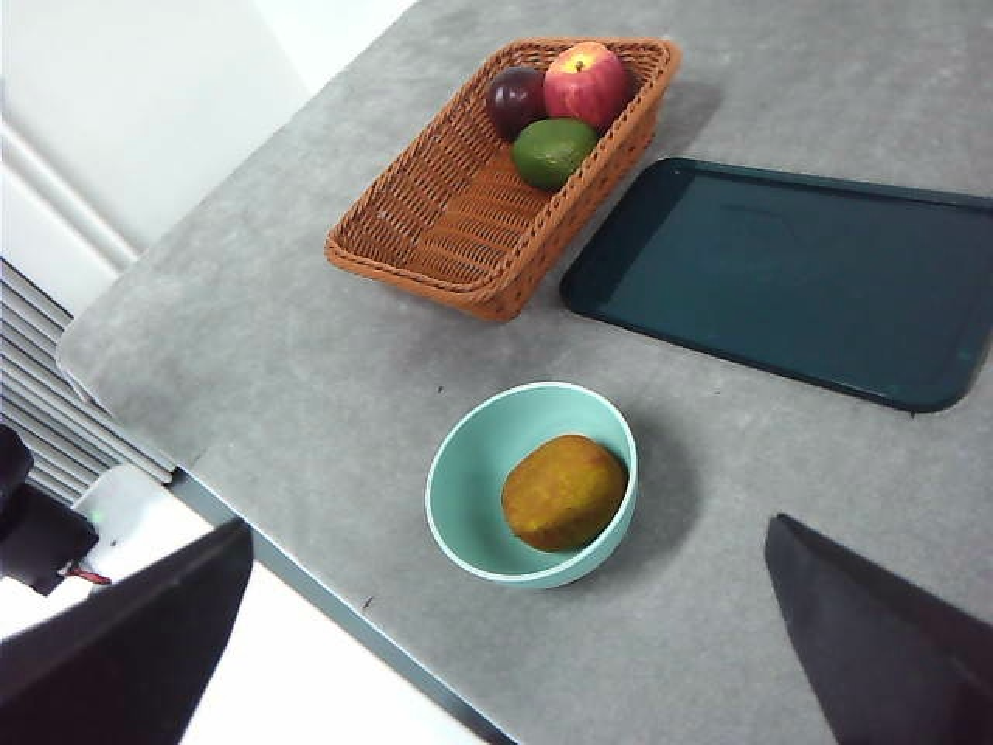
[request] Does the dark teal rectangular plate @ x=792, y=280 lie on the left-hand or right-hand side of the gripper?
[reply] It's right for the dark teal rectangular plate.
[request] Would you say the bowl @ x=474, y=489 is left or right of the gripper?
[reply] Left, I think.
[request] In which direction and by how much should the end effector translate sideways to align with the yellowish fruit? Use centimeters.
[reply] It comes to 2.9 centimetres right.
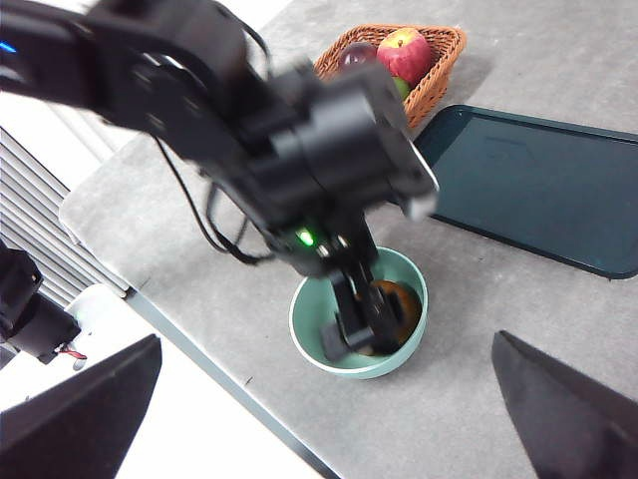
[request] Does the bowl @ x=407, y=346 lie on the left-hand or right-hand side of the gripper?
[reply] It's right for the bowl @ x=407, y=346.
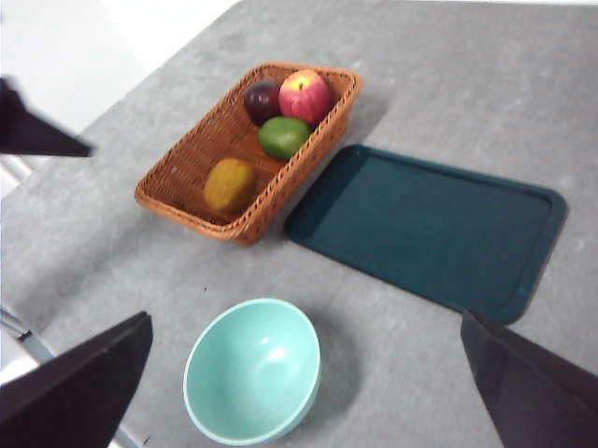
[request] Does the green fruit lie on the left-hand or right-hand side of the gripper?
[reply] It's left for the green fruit.
